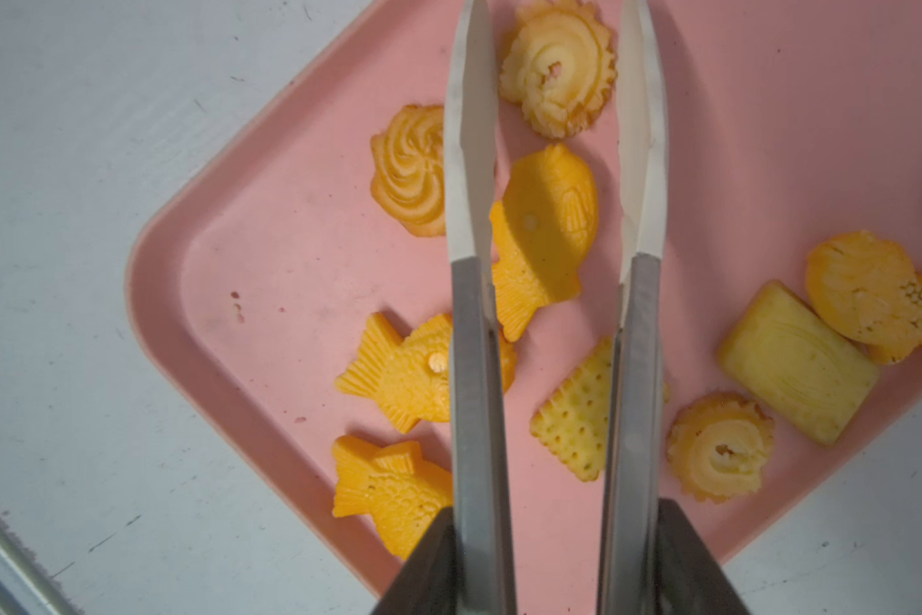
How do I get my jaws over to the tray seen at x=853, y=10? Need all three directions. In inches, please. Answer in JSON. Use signs: + is right and down and forward.
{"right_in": 4.8, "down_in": -3.9, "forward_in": 5.1}
